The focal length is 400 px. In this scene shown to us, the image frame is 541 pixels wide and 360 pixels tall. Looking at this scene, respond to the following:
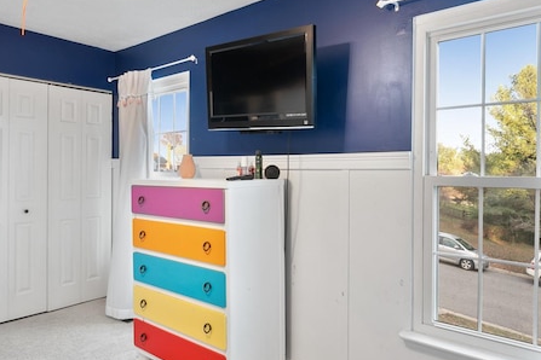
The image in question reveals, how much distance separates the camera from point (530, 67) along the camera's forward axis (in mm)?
1815

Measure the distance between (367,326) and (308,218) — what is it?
0.68 m

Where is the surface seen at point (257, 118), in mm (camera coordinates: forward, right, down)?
(2404, -82, -372)

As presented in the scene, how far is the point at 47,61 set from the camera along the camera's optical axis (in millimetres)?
3342

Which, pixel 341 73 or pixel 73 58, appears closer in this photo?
pixel 341 73

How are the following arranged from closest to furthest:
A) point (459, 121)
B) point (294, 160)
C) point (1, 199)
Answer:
1. point (459, 121)
2. point (294, 160)
3. point (1, 199)

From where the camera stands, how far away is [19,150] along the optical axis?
319 centimetres

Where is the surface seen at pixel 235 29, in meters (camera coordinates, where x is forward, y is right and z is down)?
(2.79, -0.25, -1.07)

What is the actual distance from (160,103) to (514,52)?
274 centimetres

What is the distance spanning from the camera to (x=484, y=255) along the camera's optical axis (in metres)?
1.92

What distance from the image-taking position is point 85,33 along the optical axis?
10.7 feet

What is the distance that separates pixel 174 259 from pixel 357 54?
1.56 meters

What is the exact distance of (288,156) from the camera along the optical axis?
2487mm

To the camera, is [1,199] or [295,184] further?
[1,199]

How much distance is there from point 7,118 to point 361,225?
2.85m

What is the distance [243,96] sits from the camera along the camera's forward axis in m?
2.46

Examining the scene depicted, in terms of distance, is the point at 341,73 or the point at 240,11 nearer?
the point at 341,73

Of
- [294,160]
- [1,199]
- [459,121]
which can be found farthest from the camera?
[1,199]

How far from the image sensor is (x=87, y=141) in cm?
362

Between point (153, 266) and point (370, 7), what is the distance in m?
1.97

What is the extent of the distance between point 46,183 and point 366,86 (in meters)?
2.76

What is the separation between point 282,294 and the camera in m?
2.44

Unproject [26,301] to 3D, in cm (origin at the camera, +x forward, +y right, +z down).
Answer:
(328, -202, 100)
